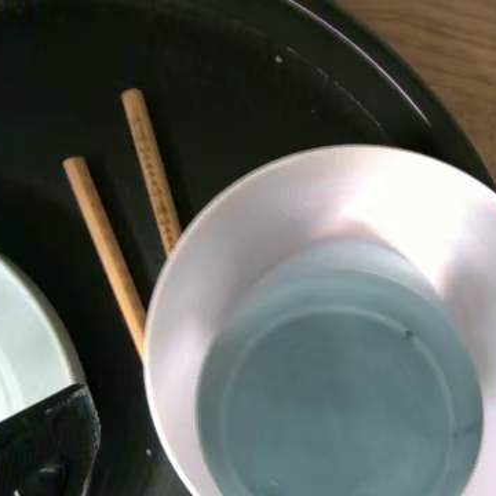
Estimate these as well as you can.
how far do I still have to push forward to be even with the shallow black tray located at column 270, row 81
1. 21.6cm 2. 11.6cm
2
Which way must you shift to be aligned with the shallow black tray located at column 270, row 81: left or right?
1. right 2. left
2
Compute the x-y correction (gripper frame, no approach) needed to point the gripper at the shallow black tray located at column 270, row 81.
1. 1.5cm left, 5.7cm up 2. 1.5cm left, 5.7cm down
1
